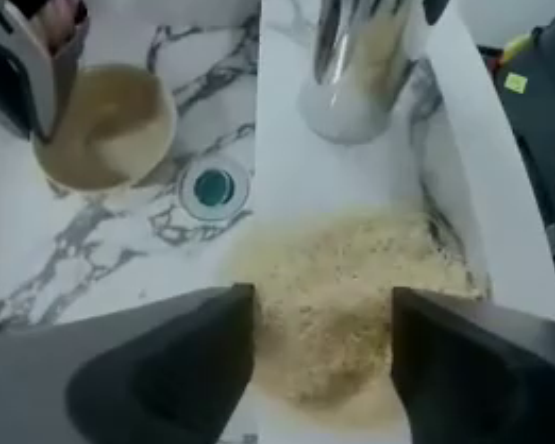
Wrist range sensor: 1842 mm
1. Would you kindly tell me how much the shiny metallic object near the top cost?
The photo can't show its price.
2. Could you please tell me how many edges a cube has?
Twelve edges.
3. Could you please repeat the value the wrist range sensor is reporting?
The wrist range sensor reads 1842 mm.
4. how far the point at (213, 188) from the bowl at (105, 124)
4.8 inches.
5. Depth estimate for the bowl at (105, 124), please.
11.2 inches.
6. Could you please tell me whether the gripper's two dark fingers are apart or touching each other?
They are apart.
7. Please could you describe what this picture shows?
A gripper's dark fingers are on either side of a blurry, beige, rough-textured mass, with a round bowl, a shiny metallic object and a small round item with a teal centre on a white surface with grey marbling.
